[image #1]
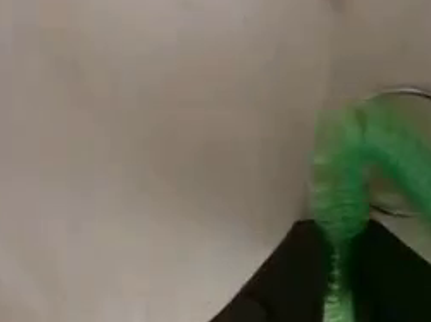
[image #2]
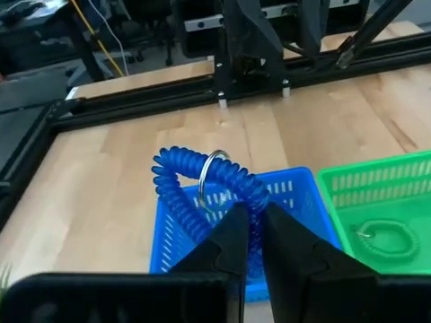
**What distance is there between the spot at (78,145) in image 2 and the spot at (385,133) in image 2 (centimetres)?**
46.7 centimeters

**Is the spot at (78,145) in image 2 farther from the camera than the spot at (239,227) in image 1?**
yes

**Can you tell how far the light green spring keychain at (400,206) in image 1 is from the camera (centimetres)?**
9.5 centimeters

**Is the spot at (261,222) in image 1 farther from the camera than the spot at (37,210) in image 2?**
no

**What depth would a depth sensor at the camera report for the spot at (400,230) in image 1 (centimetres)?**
9.7 centimeters

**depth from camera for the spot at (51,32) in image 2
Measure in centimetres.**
236.4 centimeters

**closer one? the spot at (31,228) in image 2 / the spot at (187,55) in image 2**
the spot at (187,55) in image 2

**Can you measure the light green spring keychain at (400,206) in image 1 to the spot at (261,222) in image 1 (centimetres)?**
2.7 centimeters

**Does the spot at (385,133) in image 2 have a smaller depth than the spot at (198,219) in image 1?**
no

